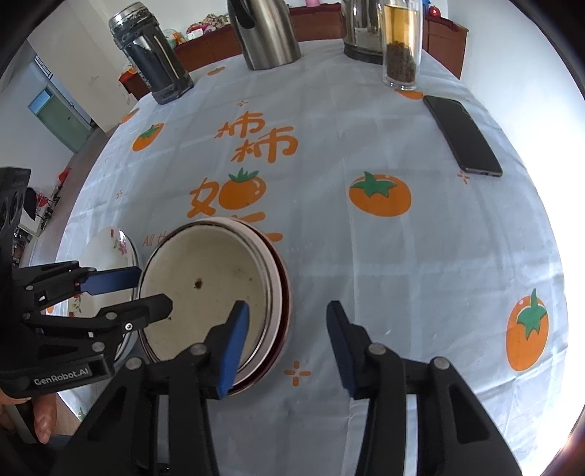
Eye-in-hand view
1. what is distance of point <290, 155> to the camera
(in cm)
About 24.5 centimeters
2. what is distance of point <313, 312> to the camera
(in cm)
About 17.6 centimeters
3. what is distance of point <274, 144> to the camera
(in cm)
About 25.8 centimeters
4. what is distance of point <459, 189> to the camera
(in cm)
About 18.3 centimeters
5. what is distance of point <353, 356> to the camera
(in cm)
About 7.4 centimeters
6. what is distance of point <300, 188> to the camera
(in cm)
About 22.4 centimeters
